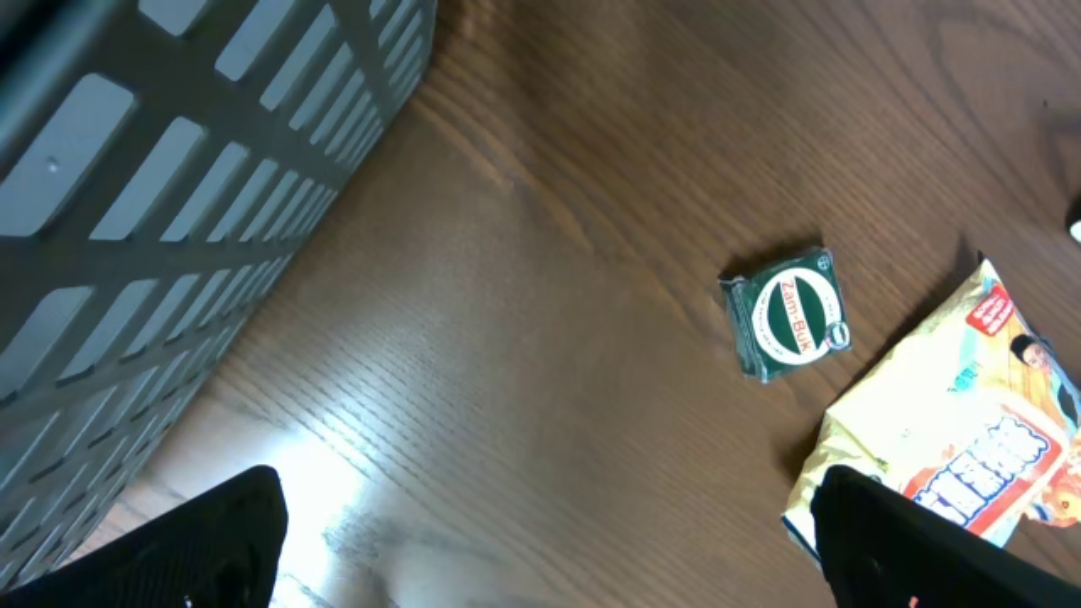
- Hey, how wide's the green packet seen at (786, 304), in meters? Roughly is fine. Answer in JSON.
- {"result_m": 0.06}
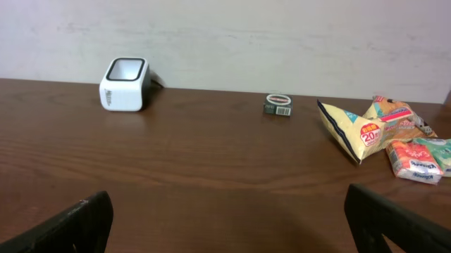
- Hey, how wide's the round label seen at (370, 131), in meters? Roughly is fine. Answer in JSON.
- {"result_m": 0.03}
